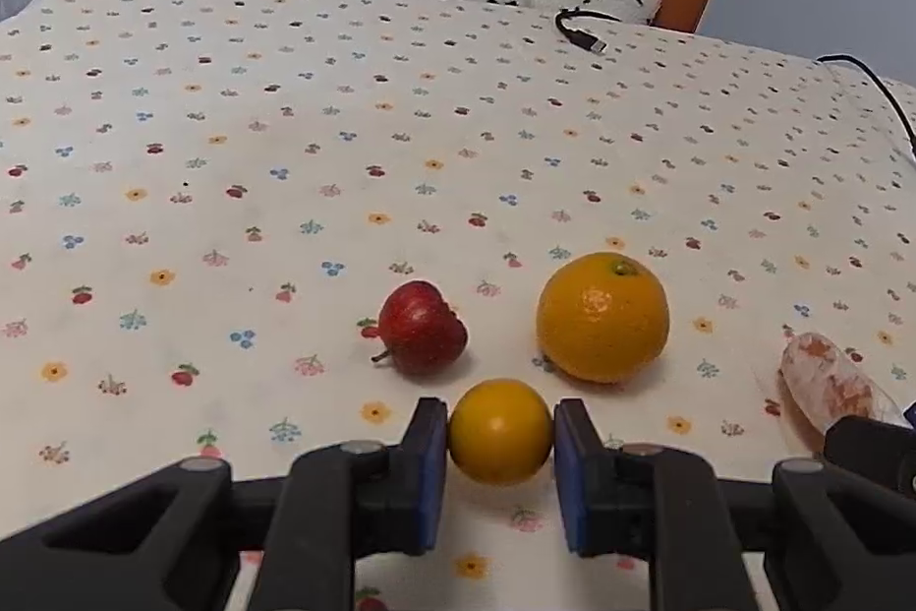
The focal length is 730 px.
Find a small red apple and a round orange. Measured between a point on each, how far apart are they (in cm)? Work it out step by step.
Small red apple: at (423, 334), depth: about 19.4 cm
Round orange: at (602, 321), depth: about 20.1 cm
Offset in the image plane: about 4.9 cm
Depth offset = 20.1 - 19.4 = 0.7 cm
Total distance = sqrt(offset in the image plane^2 + depth offset^2) = sqrt(4.9^2 + 0.7^2) = 4.9 cm
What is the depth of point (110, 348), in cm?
18.1
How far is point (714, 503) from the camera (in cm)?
8.7
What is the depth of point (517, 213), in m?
0.282
